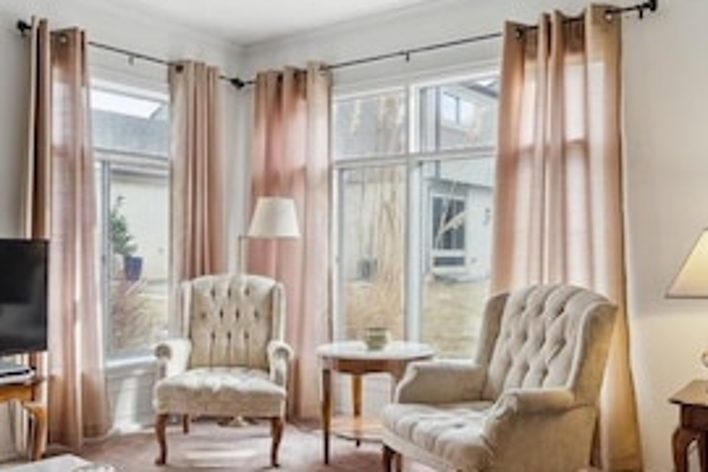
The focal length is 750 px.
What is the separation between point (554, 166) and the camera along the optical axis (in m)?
3.92

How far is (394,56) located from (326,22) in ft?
1.80

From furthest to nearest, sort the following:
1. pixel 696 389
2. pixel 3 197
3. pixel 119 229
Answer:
1. pixel 119 229
2. pixel 3 197
3. pixel 696 389

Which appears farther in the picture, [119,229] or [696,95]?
[119,229]

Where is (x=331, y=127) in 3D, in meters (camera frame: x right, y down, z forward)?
(-0.17, -0.70, 4.90)

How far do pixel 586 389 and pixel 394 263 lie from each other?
1.91 meters

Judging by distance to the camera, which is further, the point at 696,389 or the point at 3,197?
the point at 3,197

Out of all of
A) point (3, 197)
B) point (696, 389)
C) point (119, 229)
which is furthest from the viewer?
point (119, 229)

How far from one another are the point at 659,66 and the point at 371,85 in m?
1.68

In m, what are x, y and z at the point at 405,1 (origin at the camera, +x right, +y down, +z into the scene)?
(0.27, -1.37, 4.49)

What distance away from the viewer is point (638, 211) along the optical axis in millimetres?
3807

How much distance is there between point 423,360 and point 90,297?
1862mm

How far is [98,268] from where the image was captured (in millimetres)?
4227

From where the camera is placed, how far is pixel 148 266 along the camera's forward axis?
15.5 ft

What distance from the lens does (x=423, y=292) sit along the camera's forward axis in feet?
15.6

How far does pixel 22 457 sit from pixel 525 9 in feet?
11.9

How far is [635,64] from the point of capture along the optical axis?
12.6 ft

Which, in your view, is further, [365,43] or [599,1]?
[365,43]

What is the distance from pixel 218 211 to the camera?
4.91m

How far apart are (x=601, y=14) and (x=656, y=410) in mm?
1934

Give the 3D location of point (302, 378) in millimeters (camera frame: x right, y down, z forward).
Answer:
(-354, 939, 4826)

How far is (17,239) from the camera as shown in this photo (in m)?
3.44

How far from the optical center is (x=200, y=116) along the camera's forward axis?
15.7 feet
